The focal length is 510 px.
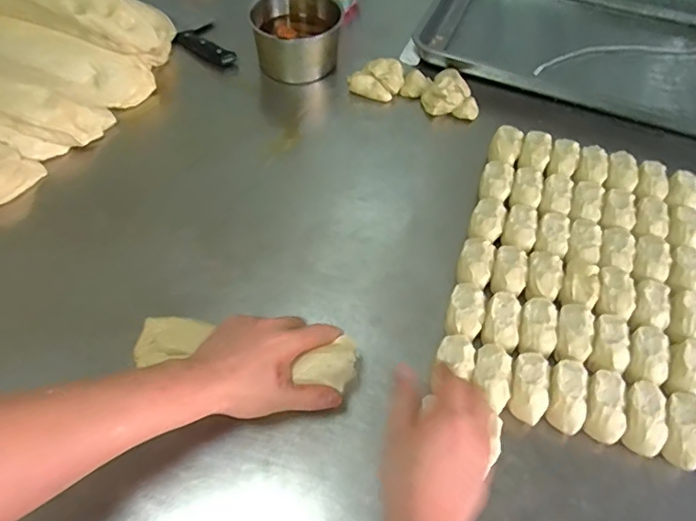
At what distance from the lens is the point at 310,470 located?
52.1 centimetres

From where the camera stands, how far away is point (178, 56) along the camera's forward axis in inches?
38.67

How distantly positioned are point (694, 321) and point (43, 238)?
2.724 ft

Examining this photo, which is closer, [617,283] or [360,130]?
[617,283]

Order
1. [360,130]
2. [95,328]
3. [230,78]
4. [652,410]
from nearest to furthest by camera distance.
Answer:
1. [652,410]
2. [95,328]
3. [360,130]
4. [230,78]

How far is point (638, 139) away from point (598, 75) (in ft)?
0.531

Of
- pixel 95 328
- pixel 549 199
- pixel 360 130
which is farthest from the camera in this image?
pixel 360 130

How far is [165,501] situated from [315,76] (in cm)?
70.9

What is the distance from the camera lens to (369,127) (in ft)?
2.812

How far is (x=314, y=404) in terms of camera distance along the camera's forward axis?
1.638 ft

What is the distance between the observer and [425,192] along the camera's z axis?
754 mm

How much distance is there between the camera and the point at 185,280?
661mm

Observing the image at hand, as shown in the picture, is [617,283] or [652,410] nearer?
[652,410]

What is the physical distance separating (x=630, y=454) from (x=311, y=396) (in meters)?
0.352

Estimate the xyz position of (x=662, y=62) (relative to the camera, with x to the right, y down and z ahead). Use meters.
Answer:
(0.579, -0.365, 0.943)

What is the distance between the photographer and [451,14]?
100.1cm

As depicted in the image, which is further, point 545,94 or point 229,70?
point 229,70

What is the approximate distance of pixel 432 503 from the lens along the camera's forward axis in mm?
374

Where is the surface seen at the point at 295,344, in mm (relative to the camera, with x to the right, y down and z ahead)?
(-52, 83, 505)

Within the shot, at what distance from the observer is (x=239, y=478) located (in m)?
0.511

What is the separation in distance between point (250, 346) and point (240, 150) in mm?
434

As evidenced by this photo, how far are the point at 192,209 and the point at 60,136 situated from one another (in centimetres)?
25.7

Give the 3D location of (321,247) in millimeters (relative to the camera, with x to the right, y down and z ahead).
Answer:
(-37, -18, 709)
